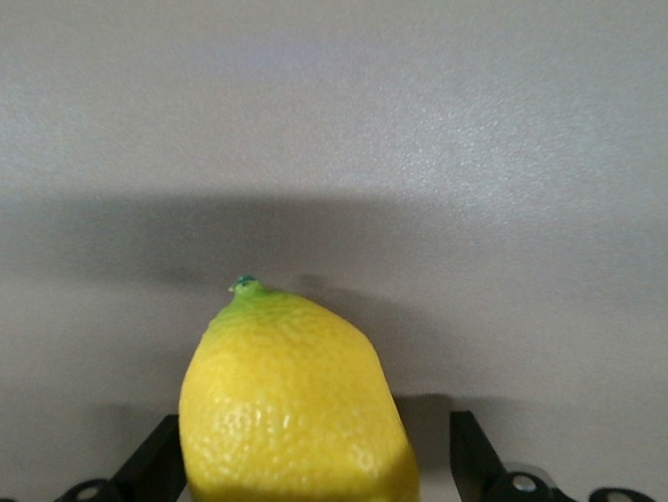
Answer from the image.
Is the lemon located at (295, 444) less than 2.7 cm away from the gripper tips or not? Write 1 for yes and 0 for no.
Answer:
0
